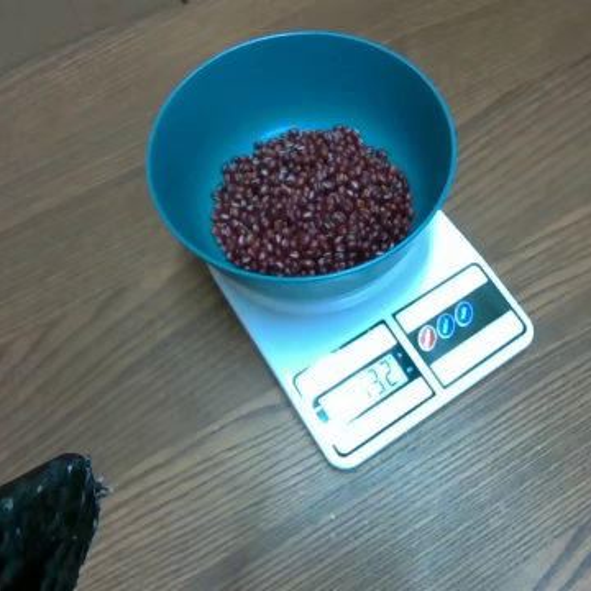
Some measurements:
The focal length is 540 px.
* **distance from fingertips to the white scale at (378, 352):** 232 mm
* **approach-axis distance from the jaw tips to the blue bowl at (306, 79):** 300 mm
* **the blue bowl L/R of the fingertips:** left
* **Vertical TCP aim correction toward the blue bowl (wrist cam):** up
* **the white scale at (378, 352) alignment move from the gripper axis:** 14 mm right, 102 mm down
